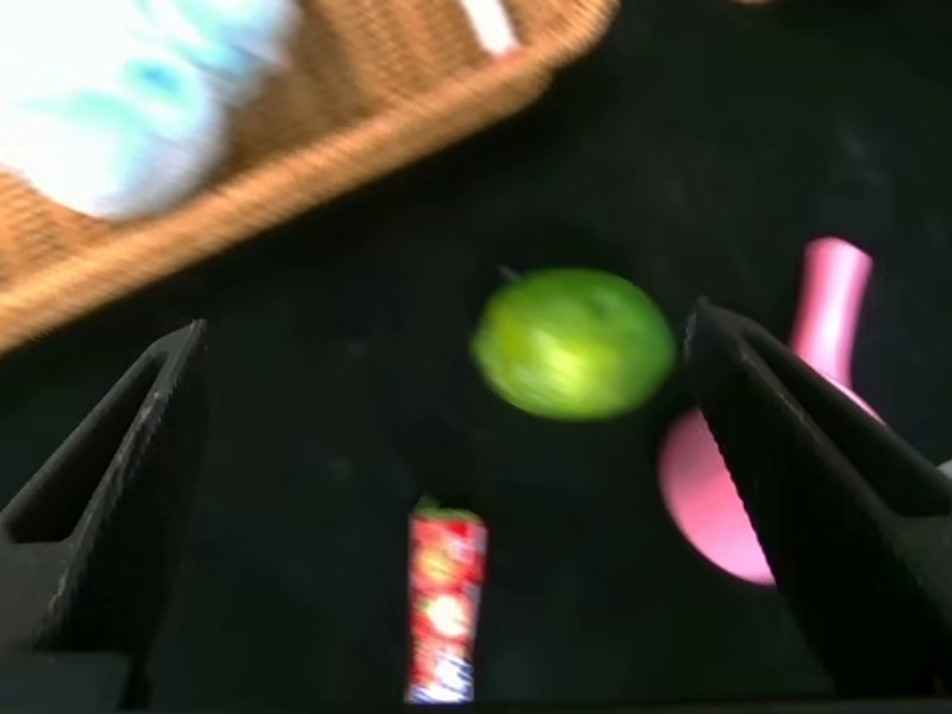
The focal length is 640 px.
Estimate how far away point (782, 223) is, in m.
0.316
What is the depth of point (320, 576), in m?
0.307
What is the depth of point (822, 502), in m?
0.083
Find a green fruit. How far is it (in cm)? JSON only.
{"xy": [572, 344], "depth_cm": 25.2}
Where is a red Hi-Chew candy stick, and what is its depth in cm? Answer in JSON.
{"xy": [447, 532], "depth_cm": 29.7}
